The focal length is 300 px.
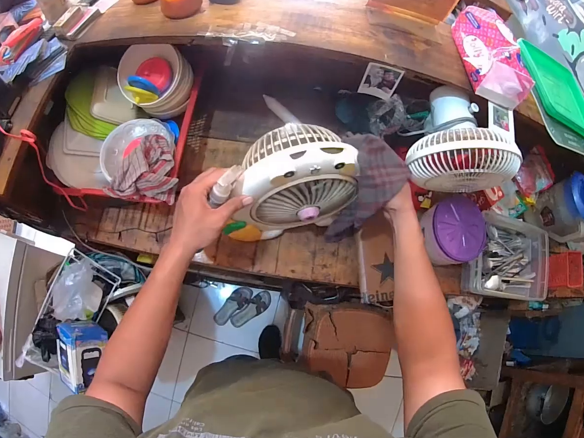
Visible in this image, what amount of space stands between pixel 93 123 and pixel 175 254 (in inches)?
15.03

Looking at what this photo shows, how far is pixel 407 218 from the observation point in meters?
0.449

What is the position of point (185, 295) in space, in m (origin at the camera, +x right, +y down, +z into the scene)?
(-0.558, 0.403, 1.491)

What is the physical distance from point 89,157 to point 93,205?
0.447 ft

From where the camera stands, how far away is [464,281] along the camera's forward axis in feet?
2.131

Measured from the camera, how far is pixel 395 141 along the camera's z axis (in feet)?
2.047

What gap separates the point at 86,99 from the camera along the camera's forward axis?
0.509 m

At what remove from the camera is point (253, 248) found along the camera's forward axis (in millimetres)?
637

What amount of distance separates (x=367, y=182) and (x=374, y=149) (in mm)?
52

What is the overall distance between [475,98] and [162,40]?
0.567m

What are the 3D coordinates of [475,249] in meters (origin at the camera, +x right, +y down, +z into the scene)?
(0.400, 0.067, 0.567)

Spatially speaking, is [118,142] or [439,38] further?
[118,142]

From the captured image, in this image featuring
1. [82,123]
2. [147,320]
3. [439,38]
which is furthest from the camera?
[82,123]

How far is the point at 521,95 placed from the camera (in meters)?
0.387

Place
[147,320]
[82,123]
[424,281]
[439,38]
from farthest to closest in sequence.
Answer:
[82,123] > [439,38] > [424,281] > [147,320]

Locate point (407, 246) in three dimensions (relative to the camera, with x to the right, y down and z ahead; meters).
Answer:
(0.176, 0.042, 0.438)

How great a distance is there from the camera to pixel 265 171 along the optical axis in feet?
1.364

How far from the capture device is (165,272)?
37.9 cm

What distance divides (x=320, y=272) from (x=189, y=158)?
1.314 feet

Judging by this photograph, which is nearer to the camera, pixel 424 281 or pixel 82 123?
pixel 424 281

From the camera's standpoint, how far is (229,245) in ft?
2.077

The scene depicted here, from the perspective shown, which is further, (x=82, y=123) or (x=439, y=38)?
(x=82, y=123)

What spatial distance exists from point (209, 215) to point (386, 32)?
0.431 metres
